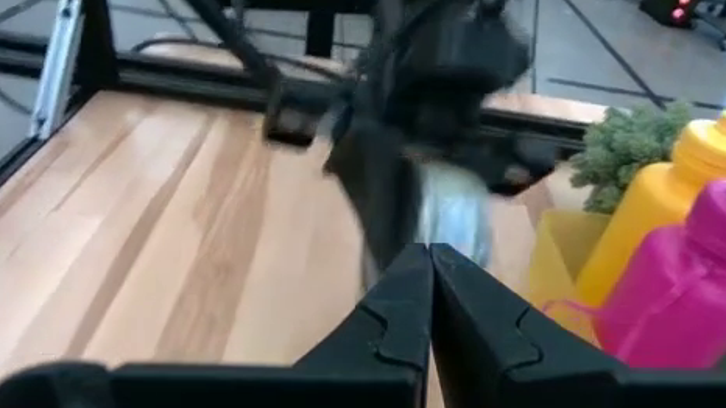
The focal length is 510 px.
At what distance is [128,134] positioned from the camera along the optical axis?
1.768ft

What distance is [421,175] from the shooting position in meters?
0.268

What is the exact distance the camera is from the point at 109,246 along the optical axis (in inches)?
16.52

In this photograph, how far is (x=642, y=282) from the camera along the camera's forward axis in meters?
0.303

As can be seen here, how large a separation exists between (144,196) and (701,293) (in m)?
0.436

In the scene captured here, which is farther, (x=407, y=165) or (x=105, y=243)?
(x=105, y=243)

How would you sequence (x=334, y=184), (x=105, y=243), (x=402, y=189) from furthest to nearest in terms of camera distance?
(x=334, y=184) → (x=105, y=243) → (x=402, y=189)

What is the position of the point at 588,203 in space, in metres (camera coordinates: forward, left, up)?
(0.467, -0.211, 0.001)

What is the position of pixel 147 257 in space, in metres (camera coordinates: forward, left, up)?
(0.417, 0.173, -0.043)

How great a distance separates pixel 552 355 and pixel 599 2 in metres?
5.161

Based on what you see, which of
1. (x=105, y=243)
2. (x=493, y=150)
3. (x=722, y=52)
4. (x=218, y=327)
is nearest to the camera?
(x=493, y=150)

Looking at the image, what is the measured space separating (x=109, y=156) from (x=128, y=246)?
13.2 centimetres

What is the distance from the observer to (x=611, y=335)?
0.320 metres

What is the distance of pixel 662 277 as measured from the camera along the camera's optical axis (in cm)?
28.9

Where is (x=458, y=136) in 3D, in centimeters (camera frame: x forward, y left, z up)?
(29.3, -5.6, 4.0)

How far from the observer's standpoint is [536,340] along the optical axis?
0.065m

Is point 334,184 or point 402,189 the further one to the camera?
point 334,184

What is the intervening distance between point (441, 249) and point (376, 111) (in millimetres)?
194

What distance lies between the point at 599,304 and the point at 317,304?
0.740ft

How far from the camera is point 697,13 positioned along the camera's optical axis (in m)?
4.047

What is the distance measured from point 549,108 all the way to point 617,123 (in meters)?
0.269

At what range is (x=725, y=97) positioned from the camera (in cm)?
311.6

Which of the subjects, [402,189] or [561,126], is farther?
[561,126]
